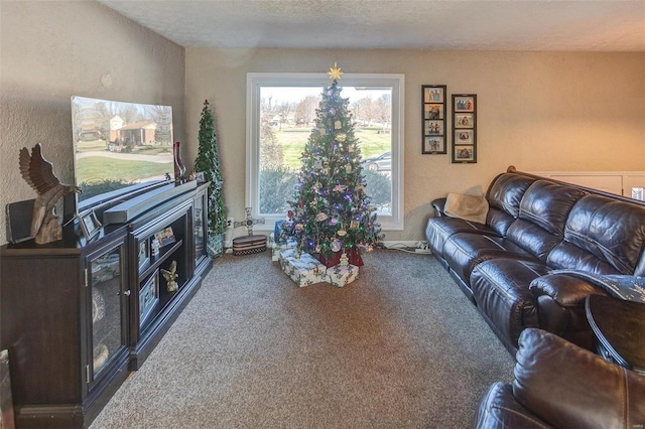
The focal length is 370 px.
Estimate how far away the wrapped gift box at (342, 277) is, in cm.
361.7
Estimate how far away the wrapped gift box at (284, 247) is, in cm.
423.0
